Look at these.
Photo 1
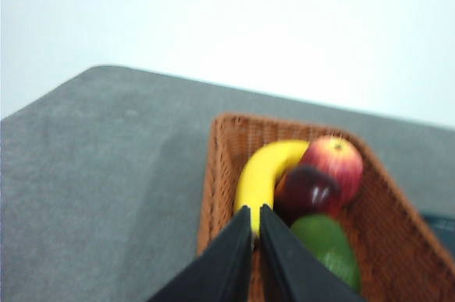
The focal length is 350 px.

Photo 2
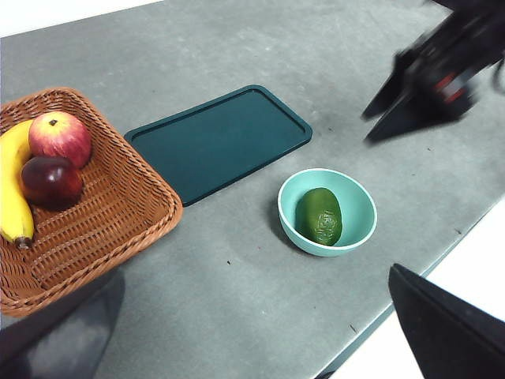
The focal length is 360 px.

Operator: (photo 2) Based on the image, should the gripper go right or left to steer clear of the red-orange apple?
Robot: right
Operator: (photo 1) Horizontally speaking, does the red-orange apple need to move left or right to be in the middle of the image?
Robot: left
